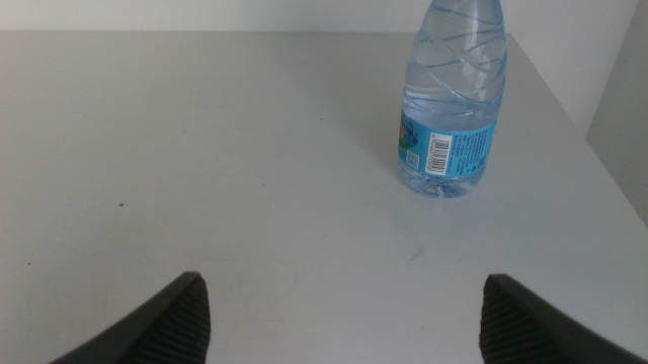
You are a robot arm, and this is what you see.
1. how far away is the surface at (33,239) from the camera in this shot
It's about 31.4 centimeters away.
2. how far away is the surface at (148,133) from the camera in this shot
It's about 41.4 centimeters away.
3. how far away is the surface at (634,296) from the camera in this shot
It's about 27.6 centimeters away.
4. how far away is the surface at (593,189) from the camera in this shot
It's about 35.5 centimeters away.
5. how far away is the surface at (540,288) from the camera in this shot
It's about 28.1 centimeters away.
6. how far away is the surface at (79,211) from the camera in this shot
It's about 33.5 centimeters away.
